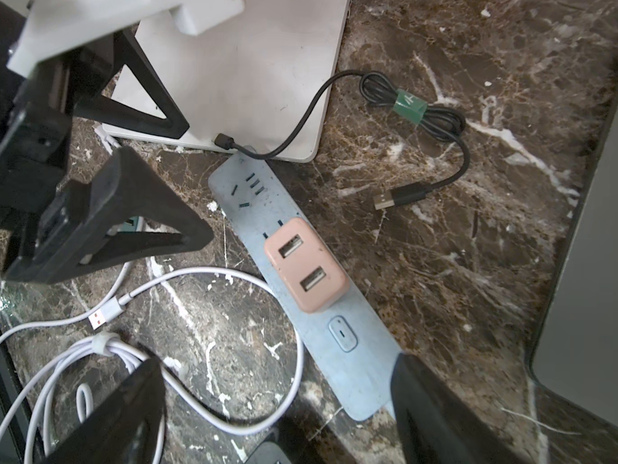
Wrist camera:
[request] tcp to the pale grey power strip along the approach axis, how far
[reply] 5.1 centimetres
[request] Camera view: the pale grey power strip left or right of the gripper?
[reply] right
